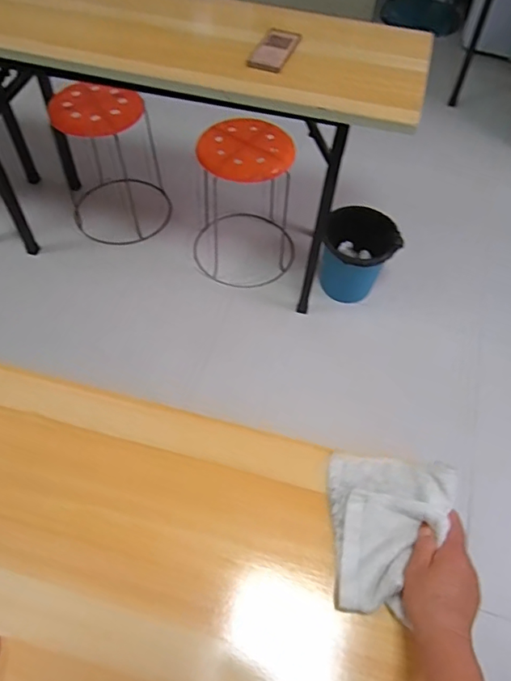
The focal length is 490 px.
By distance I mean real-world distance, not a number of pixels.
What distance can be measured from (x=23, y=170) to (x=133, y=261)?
2.359ft

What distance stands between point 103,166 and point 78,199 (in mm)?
171

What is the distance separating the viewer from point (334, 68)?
1.13 meters

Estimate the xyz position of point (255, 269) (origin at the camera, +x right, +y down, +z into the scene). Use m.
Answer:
(-0.002, -0.264, 1.836)

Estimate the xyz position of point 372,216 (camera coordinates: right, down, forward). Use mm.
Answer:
(412, -438, 1734)

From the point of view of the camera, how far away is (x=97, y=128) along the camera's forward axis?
1563 mm

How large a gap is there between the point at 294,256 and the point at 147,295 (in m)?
0.58

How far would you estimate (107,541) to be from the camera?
0.56 m

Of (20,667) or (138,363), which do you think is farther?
(138,363)

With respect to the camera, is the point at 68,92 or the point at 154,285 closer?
the point at 68,92

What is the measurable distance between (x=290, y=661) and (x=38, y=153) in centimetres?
209.5

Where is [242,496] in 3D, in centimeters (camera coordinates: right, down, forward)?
(-1.5, 18.0, 56.8)

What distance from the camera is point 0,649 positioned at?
1.501 feet

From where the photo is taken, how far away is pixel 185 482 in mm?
585

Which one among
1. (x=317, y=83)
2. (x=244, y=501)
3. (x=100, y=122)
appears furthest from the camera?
(x=100, y=122)

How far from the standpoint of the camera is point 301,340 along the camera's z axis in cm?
183.0

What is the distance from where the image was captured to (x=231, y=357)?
177.0cm

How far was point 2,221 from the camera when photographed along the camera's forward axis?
6.257ft

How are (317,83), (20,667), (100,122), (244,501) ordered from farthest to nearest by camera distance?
(100,122)
(317,83)
(244,501)
(20,667)

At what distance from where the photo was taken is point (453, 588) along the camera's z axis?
45.2 cm

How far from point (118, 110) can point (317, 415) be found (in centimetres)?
128.5

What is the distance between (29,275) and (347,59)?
54.71 inches
